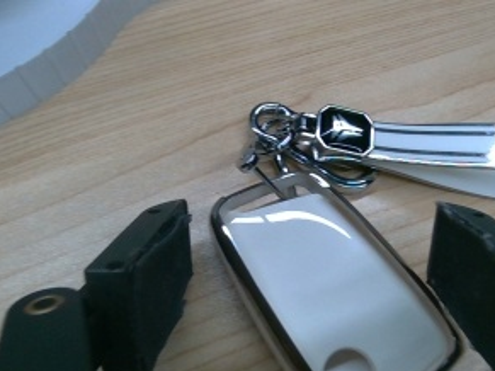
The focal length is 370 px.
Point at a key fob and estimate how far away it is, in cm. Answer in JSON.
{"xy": [356, 329], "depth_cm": 8.7}
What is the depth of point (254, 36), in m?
0.145
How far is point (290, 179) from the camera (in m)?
0.107
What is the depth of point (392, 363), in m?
0.085
